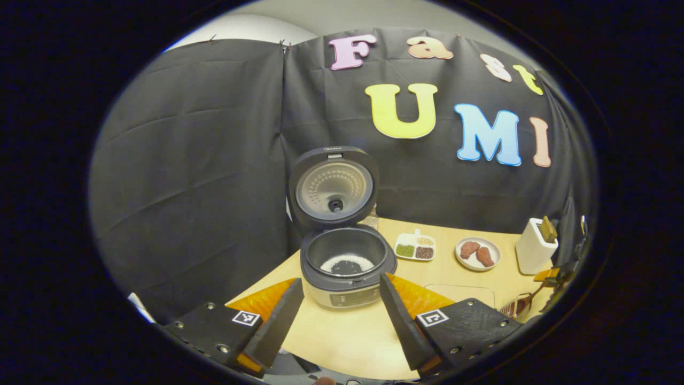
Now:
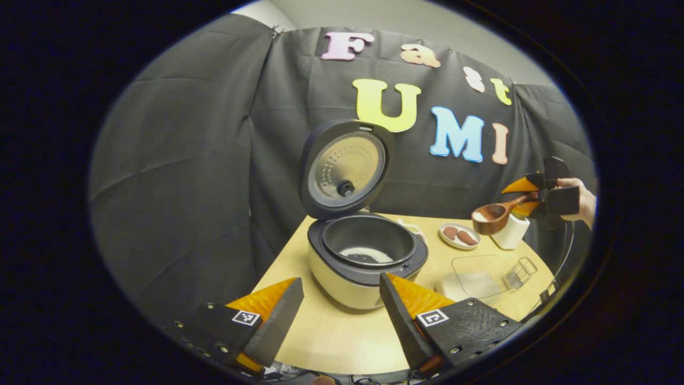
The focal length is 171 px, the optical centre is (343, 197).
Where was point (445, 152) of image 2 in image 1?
[476, 155]
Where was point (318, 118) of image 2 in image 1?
[338, 132]
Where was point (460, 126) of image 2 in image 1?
[491, 124]
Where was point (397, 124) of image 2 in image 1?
[415, 129]
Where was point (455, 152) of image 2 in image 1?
[487, 155]
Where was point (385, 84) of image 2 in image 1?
[397, 87]
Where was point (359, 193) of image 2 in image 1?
[352, 208]
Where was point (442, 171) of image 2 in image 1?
[474, 177]
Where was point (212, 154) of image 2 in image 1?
[250, 170]
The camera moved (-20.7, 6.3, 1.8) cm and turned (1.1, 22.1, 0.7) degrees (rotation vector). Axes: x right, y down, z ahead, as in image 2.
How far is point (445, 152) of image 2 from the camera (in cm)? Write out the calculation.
In image 1: (476, 155)
Lens distortion: too large to triangulate
Depth by eye ≈ 74.1 cm
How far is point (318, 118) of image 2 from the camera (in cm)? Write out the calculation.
In image 1: (338, 132)
Lens distortion: too large to triangulate
Depth by eye ≈ 73.2 cm
